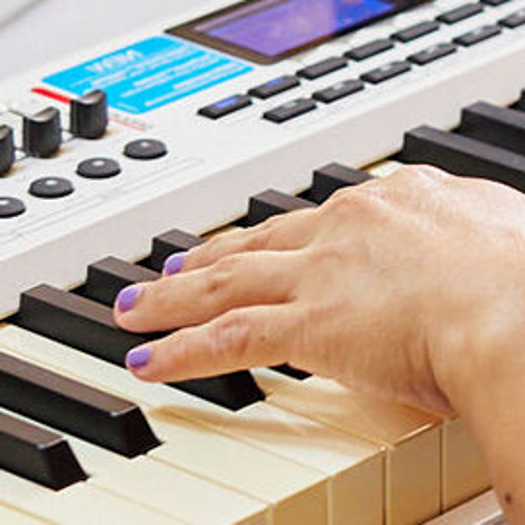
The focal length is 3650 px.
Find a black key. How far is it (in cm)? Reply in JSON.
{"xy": [117, 341], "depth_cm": 107.6}
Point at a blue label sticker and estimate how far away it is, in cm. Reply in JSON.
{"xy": [150, 74], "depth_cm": 123.5}
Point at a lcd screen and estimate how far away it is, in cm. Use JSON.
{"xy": [301, 14], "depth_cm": 128.4}
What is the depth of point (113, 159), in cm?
116.8
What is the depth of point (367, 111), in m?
1.205
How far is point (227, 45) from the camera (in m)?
1.259
